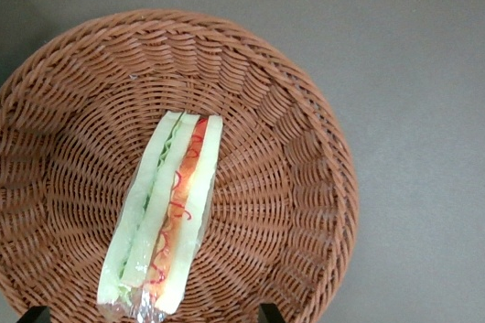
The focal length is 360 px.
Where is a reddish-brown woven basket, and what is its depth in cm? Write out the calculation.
Position in the image: (70, 121)
Edge pixels: (11, 304), (316, 89)
Apparent span = √((316 − 11)² + (304 − 89)²) = 373 px
Physical span ≈ 29.1 cm
Distance = focal length × physical span ÷ apparent span = 360 × 29.1 ÷ 373 = 28.1 cm
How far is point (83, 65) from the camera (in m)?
0.261
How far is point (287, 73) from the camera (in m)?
0.239
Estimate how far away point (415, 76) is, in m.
0.283
